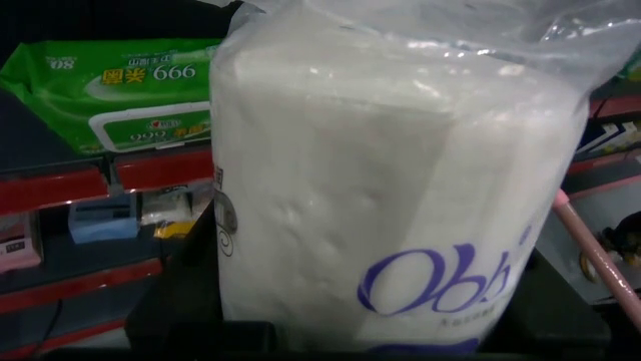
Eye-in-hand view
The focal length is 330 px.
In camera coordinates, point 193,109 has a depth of 30.0 cm.
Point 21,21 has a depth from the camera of 38.8 cm.
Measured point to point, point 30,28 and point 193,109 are 27.3 cm apart.
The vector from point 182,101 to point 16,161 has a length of 18.6 cm.
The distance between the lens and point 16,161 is 31.9 cm.
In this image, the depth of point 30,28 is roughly 38.9 cm.
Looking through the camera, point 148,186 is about 37.0 cm away.
